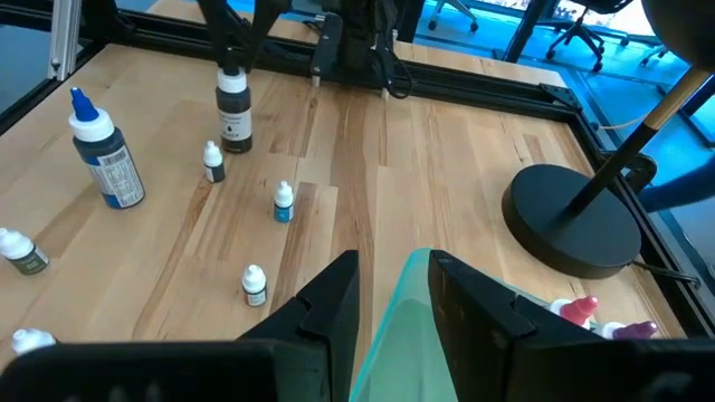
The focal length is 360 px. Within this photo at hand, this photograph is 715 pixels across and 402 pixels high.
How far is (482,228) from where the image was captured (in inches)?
16.20

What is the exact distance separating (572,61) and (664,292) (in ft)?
10.398

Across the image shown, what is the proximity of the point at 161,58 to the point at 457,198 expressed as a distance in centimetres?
46.4

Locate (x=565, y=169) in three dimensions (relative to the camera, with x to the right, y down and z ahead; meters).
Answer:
(0.262, -0.043, 0.467)

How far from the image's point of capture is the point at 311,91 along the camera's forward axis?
0.533 metres

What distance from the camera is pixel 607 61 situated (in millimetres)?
3014

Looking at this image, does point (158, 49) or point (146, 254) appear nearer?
point (146, 254)

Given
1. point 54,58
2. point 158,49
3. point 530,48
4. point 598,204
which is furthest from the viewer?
point 530,48

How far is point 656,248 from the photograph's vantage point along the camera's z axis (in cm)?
40.6

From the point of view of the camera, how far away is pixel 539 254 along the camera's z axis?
389 mm

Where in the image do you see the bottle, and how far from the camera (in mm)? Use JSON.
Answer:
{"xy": [232, 111], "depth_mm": 384}

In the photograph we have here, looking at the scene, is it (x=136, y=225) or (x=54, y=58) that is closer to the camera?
(x=136, y=225)

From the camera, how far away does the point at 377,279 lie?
0.345 m

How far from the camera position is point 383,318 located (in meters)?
0.321

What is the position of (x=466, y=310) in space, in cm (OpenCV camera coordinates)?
(2.2, 2.3, 7.6)

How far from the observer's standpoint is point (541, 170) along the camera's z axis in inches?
17.99

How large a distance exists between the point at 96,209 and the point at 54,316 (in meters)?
0.107

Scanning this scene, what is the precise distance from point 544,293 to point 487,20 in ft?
11.298
